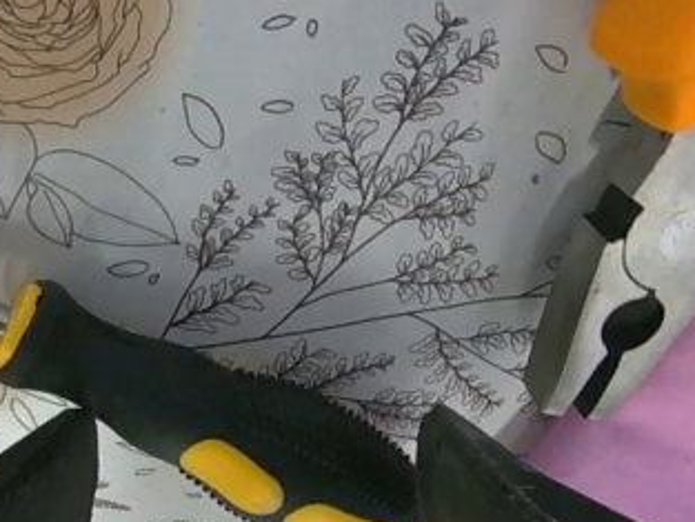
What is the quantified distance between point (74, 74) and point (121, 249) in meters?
0.030

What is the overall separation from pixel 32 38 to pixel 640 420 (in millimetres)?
122

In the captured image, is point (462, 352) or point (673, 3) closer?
point (673, 3)

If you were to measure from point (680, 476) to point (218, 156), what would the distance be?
0.103 m

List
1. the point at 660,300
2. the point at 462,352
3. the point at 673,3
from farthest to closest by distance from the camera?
the point at 462,352 > the point at 660,300 > the point at 673,3

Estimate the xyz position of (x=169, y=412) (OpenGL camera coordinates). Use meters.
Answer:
(-0.028, -0.024, -0.135)

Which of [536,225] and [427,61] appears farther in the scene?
[536,225]

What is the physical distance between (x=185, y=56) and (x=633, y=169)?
6.8 centimetres

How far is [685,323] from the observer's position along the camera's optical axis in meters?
0.151

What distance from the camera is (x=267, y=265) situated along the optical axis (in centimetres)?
14.7

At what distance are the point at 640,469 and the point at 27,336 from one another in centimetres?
11.2

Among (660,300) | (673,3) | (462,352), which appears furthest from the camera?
(462,352)

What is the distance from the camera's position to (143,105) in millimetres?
127

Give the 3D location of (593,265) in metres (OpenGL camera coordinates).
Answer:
(0.038, -0.001, -0.141)

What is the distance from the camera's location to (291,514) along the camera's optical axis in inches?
5.63

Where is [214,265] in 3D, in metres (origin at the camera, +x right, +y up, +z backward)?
(-0.022, -0.001, -0.144)

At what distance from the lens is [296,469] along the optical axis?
0.140m

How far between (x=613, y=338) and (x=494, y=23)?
0.182ft

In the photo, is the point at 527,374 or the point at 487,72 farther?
the point at 527,374

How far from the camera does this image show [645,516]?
0.548 feet

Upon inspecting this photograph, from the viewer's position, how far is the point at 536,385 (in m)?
0.158

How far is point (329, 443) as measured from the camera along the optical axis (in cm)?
14.4

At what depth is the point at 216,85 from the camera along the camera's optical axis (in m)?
0.127
